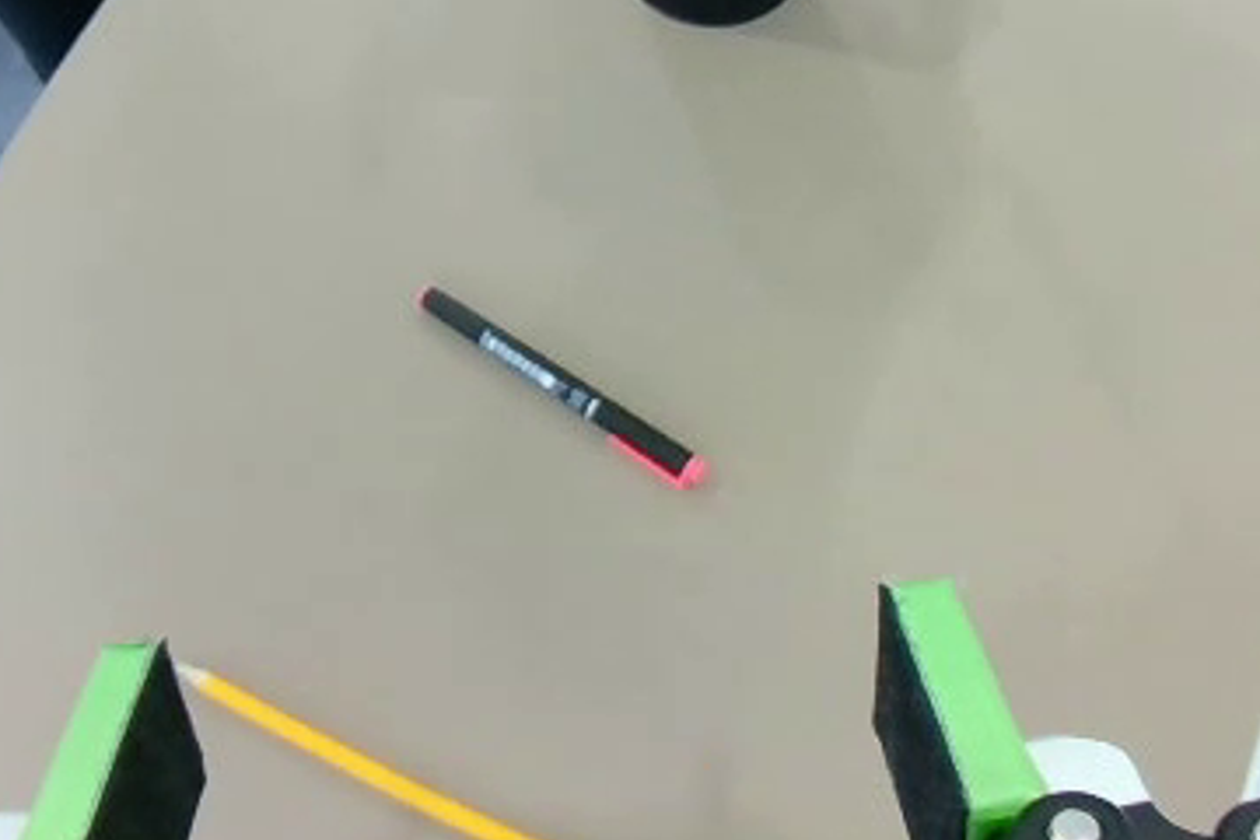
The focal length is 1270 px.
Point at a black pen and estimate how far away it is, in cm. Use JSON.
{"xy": [635, 439], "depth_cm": 47.8}
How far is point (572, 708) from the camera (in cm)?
44.6
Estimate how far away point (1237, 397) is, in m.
0.458
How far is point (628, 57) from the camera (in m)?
0.560
